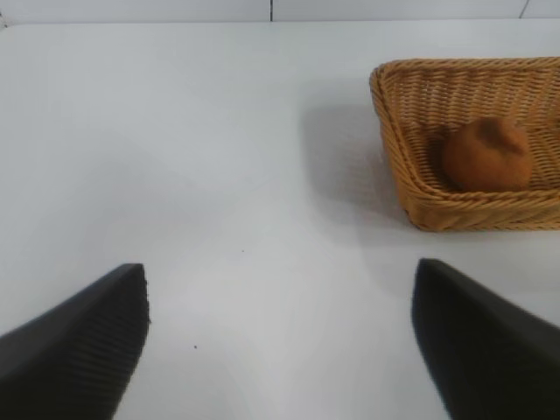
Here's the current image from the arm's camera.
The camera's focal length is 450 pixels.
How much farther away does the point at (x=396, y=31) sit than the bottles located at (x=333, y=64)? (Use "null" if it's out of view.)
null
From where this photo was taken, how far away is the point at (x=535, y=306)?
Around 0.39 meters.
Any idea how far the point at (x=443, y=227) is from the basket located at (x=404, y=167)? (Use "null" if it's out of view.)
Looks like 0.07 meters.
